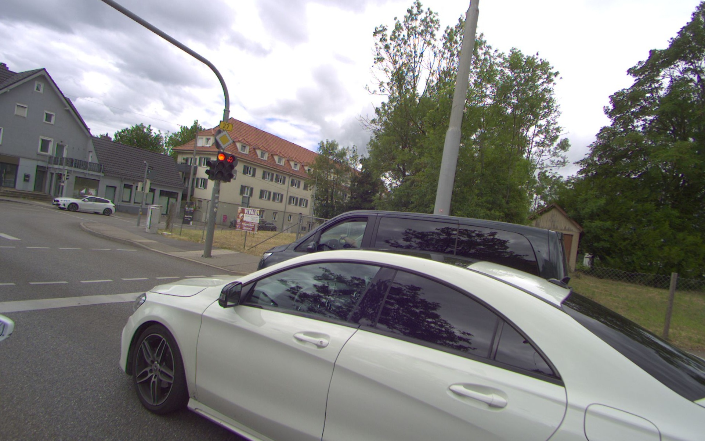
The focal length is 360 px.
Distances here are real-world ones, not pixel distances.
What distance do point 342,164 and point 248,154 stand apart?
16.5 meters

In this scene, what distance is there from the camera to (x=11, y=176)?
35.5 metres

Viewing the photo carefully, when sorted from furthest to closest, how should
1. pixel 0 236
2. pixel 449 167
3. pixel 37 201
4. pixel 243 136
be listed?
pixel 243 136 > pixel 37 201 > pixel 0 236 > pixel 449 167

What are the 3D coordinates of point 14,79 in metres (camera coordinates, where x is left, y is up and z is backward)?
(32.65, 13.89, -34.81)

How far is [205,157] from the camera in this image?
164 feet

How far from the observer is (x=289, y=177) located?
60.2m

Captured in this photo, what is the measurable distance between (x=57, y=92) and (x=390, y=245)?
46.0m

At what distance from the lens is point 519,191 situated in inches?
487

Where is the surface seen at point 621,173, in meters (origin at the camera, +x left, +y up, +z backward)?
(-16.66, 3.42, -22.62)

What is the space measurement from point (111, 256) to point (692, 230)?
26.9 metres

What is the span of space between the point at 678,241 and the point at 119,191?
1815 inches

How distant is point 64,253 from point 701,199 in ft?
96.4

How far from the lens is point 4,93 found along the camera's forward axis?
32.7 meters

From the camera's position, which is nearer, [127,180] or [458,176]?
[458,176]

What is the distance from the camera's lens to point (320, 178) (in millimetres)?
42614

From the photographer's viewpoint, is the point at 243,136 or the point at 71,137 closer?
the point at 71,137

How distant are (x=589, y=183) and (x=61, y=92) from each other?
152ft

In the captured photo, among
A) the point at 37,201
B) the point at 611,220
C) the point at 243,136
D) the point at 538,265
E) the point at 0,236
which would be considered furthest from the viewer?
the point at 243,136

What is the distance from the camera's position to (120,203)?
38352mm

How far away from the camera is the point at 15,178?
34.1 meters

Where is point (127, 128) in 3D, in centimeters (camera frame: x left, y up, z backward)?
(3145, 1361, -5035)

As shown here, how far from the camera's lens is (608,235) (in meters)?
19.8

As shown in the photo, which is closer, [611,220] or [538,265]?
[538,265]
